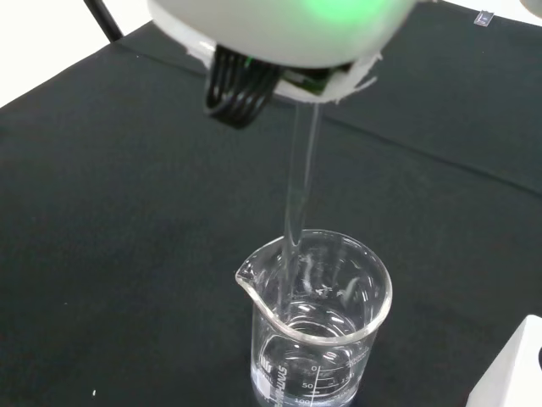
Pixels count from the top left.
Q: How far is point (x=134, y=236) from where the picture was taken? Round it.
A: Roughly 15 in.
Q: Is it the case that point (x=463, y=31) is closer to the camera than point (x=480, y=198)? Yes or no?
A: No.
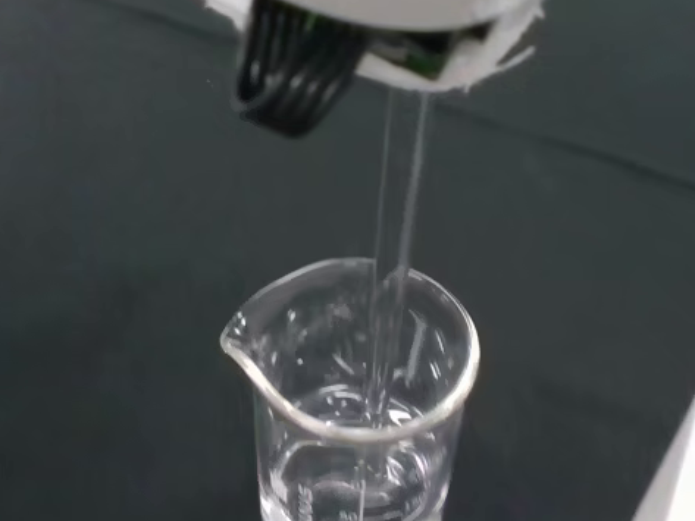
Q: How far is point (x=372, y=338) from where the picture was taken? Round it.
A: Roughly 12 in.
Q: Is it the case that point (x=641, y=316) is closer to the camera than point (x=157, y=514)? Yes or no?
A: No.
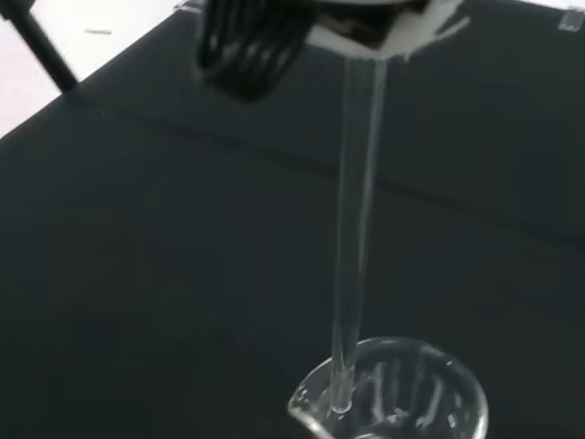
Q: How far is point (x=180, y=67) from where the picture was taken? Round it.
A: Roughly 28 in.
Q: Is it the case that point (x=363, y=370) is closer to the camera than point (x=560, y=362)? Yes or no?
A: Yes.
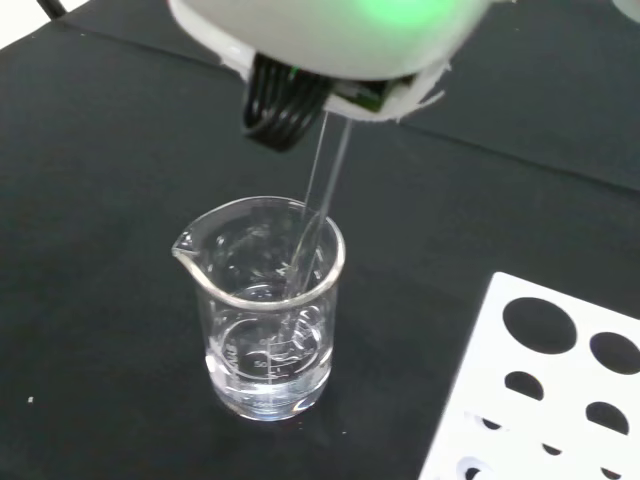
Q: How far is point (x=411, y=134) from where the picture was taken? Round it.
A: Roughly 19 in.
Q: Is it the case that point (x=72, y=455) is closer to the camera than point (x=116, y=327)? Yes or no?
A: Yes.
